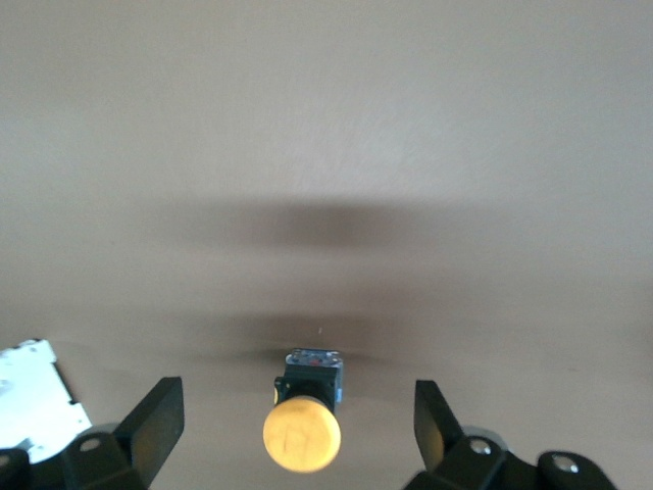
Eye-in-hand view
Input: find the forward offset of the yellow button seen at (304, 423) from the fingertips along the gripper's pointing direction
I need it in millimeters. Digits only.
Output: 23
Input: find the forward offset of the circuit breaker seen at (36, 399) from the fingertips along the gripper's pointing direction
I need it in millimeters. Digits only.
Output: 86
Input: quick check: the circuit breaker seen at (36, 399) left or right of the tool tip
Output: left
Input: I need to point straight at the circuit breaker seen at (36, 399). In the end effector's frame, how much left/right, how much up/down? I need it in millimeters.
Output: left 178, down 50
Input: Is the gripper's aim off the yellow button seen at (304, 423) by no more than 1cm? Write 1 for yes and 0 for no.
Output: 0
